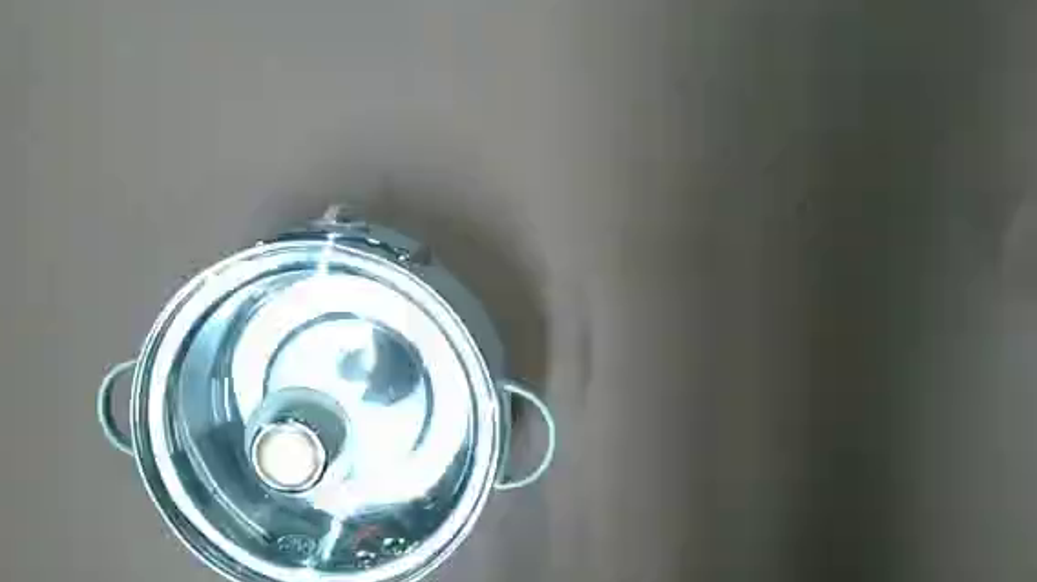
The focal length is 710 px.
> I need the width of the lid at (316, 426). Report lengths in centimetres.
24.6cm
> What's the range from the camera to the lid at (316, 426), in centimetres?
41.6cm
